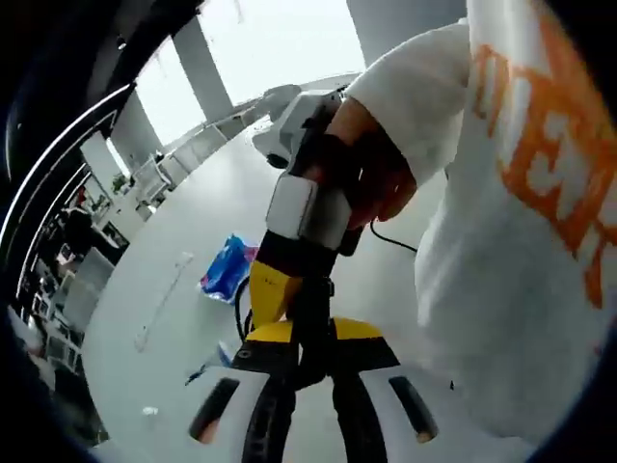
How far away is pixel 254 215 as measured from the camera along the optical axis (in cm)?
47.9

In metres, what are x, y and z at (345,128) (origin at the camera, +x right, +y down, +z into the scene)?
(0.018, -0.057, 0.104)

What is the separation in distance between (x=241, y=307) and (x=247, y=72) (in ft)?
8.77

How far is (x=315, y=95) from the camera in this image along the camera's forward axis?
12.2 centimetres

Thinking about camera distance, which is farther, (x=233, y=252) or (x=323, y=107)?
(x=233, y=252)

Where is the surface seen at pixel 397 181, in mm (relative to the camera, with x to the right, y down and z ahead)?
(53, -30, 120)

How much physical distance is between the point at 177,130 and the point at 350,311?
4068 mm

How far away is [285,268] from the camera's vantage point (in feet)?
0.35

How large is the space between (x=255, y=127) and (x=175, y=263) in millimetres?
1127

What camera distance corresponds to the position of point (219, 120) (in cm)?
243.5

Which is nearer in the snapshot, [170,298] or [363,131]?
[363,131]

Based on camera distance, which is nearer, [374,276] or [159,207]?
[374,276]

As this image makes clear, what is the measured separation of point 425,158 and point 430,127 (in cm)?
2.0

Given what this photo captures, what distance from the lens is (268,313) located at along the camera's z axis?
114mm

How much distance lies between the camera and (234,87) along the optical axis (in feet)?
6.69

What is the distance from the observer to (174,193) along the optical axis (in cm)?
86.5

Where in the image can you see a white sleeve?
(424, 87)

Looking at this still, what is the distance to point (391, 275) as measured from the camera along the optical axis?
10.80 inches
